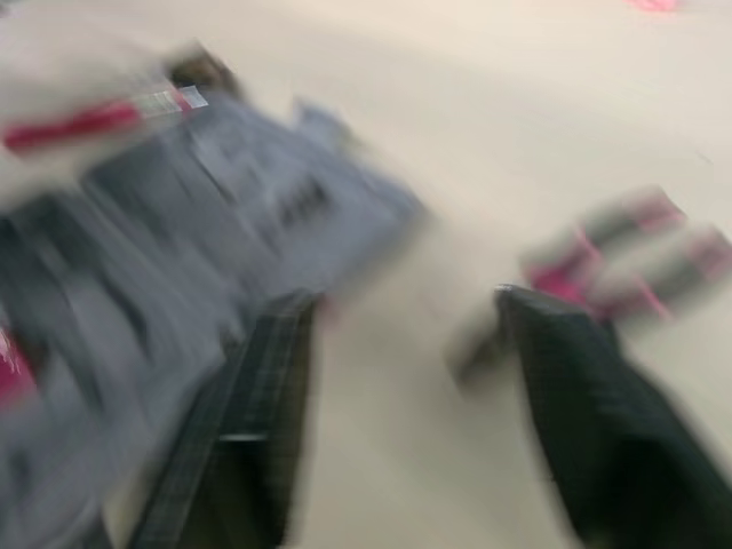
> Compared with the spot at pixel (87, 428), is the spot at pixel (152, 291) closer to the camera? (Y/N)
N
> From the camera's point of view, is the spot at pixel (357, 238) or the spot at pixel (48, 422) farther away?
Of the spot at pixel (48, 422) and the spot at pixel (357, 238), the one with the larger depth is the spot at pixel (357, 238).
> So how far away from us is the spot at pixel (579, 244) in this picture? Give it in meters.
The spot at pixel (579, 244) lies at roughly 0.236 m from the camera.
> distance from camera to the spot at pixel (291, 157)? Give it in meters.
From where the picture was taken, the spot at pixel (291, 157) is about 0.290 m away.
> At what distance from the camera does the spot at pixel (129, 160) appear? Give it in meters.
The photo places the spot at pixel (129, 160) at a depth of 0.301 m.
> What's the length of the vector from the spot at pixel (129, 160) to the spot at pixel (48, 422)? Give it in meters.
In the real scene, the spot at pixel (129, 160) and the spot at pixel (48, 422) are separated by 0.180 m, point to point.
